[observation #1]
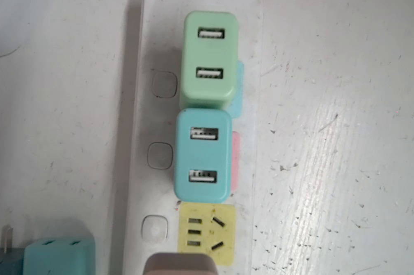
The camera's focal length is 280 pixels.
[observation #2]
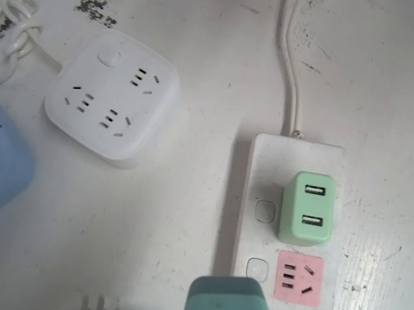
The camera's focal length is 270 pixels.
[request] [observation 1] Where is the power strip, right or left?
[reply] left
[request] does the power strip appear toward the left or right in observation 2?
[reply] right
